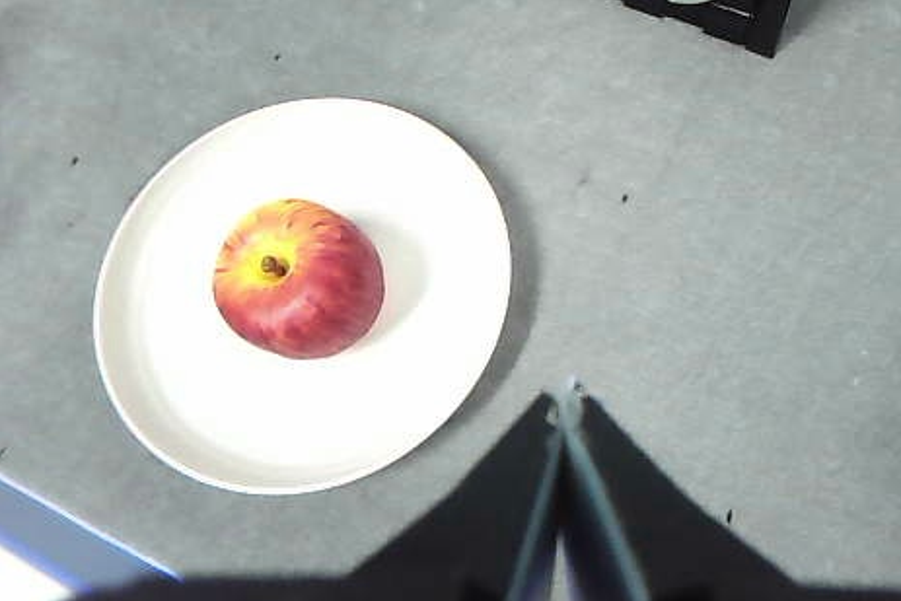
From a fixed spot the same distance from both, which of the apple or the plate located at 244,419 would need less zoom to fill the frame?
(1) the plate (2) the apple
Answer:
(1)
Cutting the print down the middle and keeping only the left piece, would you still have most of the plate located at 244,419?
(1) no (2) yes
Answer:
(2)
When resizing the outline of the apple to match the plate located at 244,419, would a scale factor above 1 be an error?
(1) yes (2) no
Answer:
(2)
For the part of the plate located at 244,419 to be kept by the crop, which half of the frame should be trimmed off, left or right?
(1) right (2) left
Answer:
(1)
